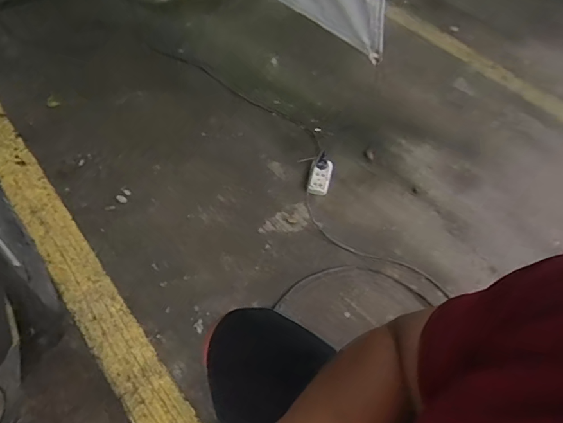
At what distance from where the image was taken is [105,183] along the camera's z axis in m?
1.184

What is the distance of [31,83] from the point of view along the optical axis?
4.547 feet

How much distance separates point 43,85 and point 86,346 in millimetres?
895

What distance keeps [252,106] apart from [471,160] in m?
0.744

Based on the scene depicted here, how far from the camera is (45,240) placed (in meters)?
1.070

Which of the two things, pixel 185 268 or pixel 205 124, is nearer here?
pixel 185 268

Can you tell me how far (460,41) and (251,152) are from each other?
47.10 inches

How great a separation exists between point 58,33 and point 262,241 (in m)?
1.165

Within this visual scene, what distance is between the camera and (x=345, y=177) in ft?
4.286

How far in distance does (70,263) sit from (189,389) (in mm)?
423

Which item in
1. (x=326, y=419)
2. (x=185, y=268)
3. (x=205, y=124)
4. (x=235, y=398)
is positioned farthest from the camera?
(x=205, y=124)

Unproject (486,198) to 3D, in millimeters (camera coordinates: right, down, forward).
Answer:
(592, -38, 1255)

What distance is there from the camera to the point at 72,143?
125.8 cm

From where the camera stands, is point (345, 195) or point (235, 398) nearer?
point (235, 398)

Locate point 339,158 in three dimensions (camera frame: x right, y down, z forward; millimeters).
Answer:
(176, -161, 1327)

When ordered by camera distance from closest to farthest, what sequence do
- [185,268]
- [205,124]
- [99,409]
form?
[99,409] → [185,268] → [205,124]

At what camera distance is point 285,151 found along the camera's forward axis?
129.6cm

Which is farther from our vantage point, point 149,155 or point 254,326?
point 149,155

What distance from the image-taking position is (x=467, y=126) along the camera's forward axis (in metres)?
1.534

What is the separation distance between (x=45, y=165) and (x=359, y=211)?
0.891 meters

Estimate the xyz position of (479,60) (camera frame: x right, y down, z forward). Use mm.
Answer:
(866, -658, 1903)

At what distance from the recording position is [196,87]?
140.8 centimetres

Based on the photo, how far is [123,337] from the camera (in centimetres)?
94.6
